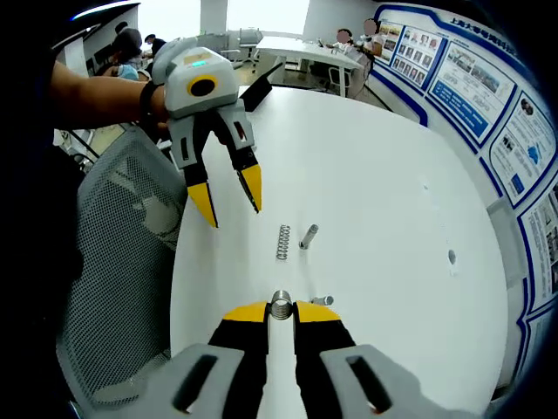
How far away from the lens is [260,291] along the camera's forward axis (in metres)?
0.239

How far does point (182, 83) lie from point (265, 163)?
0.851ft

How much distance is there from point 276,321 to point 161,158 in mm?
316

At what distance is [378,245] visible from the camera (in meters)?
0.296

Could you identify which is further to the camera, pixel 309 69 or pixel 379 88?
pixel 379 88

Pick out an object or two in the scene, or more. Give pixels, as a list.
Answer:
- pin (323, 301)

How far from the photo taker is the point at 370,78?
2826 millimetres

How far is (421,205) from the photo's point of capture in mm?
367

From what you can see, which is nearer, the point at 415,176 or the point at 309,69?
the point at 415,176

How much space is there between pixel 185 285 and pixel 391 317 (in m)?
0.328

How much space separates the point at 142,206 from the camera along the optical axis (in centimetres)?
22.8

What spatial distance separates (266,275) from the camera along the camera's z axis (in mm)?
252

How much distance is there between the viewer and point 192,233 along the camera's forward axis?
0.882 feet

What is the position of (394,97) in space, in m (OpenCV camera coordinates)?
(1.943, -2.042, 2.256)

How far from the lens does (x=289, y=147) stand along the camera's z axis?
1.306 feet

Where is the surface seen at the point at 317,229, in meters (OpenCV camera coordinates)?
(0.046, 0.018, 0.233)

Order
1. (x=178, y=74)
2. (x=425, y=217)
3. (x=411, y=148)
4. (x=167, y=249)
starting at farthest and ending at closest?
1. (x=411, y=148)
2. (x=425, y=217)
3. (x=167, y=249)
4. (x=178, y=74)

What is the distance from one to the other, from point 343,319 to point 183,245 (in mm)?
266
